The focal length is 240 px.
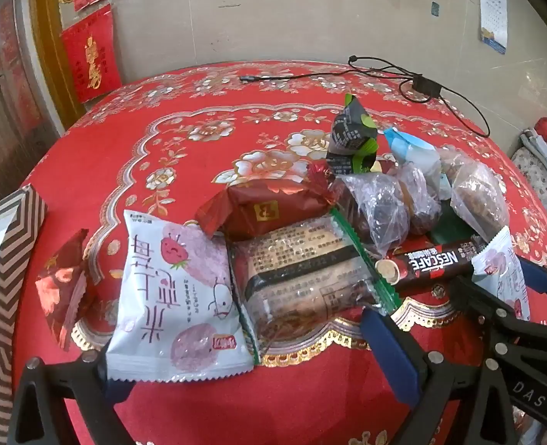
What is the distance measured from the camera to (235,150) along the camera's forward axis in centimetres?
19.8

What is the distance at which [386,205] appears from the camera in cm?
11.9

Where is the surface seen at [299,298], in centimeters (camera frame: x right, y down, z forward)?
(1.0, 2.9, 8.9)

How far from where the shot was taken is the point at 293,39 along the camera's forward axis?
1.469ft

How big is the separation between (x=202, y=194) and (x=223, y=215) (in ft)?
0.202

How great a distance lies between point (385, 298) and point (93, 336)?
15.2 cm

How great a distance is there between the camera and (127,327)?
6.2cm

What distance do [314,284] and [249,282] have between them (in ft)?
0.090

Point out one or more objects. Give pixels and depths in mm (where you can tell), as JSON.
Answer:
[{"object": "small red foil packet", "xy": [61, 287], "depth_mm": 79}, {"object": "clear green-edged biscuit pack", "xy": [303, 280]}, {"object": "red floral tablecloth", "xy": [188, 98], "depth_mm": 294}, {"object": "Nescafe stick", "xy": [430, 265], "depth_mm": 113}, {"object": "white strawberry rice-cracker packet", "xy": [176, 299], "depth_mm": 80}, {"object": "dark red packet", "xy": [265, 210], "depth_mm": 114}]

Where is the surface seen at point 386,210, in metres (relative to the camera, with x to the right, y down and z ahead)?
(0.062, -0.007, 0.118)

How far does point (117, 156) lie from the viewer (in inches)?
8.03

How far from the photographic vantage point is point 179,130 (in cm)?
22.7

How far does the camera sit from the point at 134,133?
9.23 inches

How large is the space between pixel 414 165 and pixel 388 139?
0.126 feet

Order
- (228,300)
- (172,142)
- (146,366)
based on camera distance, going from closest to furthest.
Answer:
(146,366), (228,300), (172,142)

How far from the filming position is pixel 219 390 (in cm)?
8.5

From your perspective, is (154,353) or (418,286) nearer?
(154,353)

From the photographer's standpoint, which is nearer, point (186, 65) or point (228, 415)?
point (228, 415)
